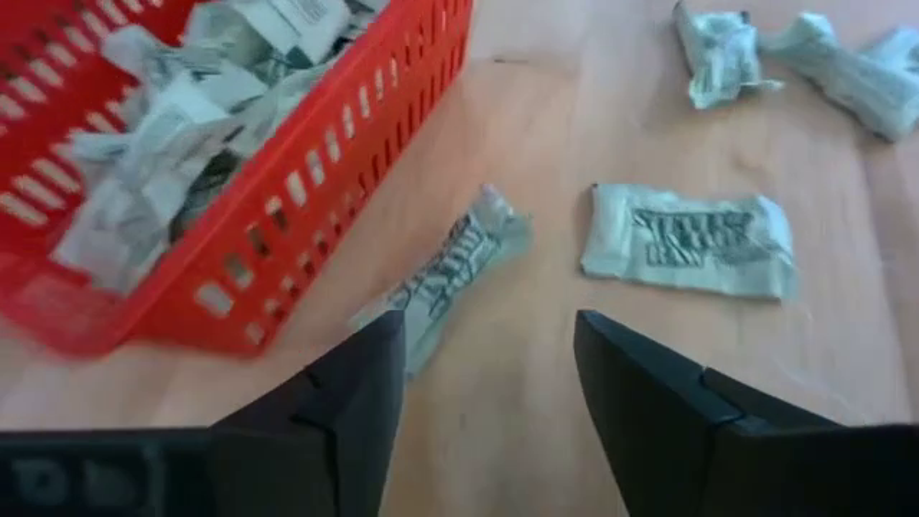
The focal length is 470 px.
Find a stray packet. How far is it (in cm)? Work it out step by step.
Position in the image: (671, 241)
Edges: (591, 232), (791, 249)
Apparent size = √((791 - 591)² + (249 - 232)²) = 201 px
True size ≈ 5.2 cm
Depth = focal length · true size / apparent size = 470 · 5.2 / 201 = 12.2 cm
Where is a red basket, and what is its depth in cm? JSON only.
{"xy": [211, 302], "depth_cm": 9.0}
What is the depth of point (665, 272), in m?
0.125
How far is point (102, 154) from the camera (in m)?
0.125
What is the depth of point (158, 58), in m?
0.139
